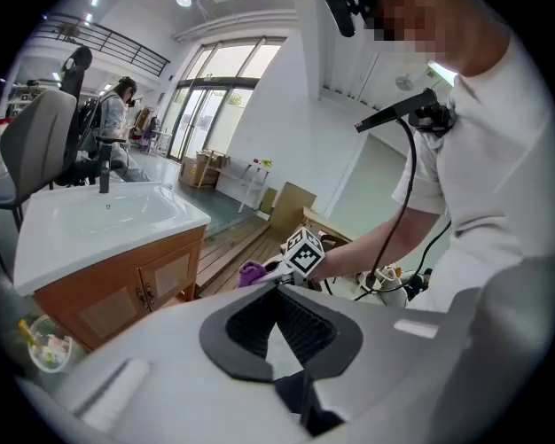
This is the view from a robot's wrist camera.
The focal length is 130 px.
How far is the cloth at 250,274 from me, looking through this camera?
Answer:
12.8 inches.
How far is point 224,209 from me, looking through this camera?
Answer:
76.5 inches.
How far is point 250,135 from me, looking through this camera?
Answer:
95.8 inches.
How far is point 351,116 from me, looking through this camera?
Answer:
76.2 inches.
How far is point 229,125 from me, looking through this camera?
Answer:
111.1 inches.
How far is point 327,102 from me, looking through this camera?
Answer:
77.1 inches.
